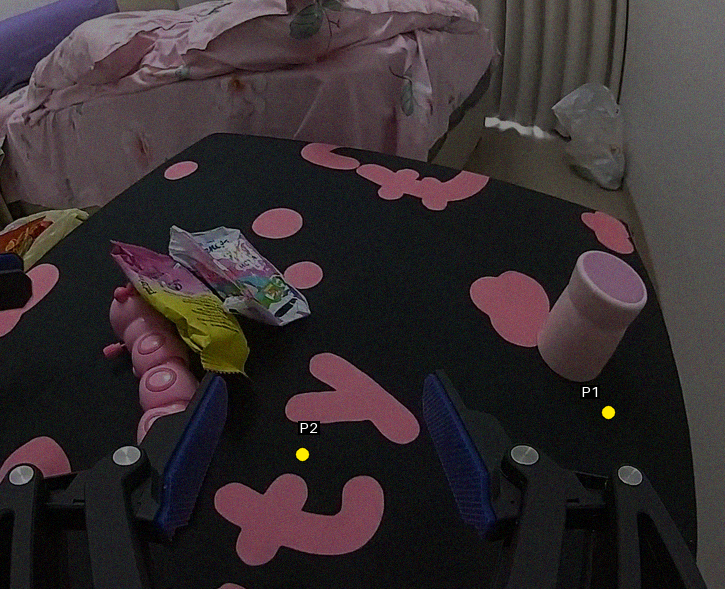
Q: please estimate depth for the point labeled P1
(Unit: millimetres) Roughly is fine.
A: 196
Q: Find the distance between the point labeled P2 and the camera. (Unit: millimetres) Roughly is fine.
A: 175
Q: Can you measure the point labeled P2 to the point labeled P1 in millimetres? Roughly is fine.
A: 183
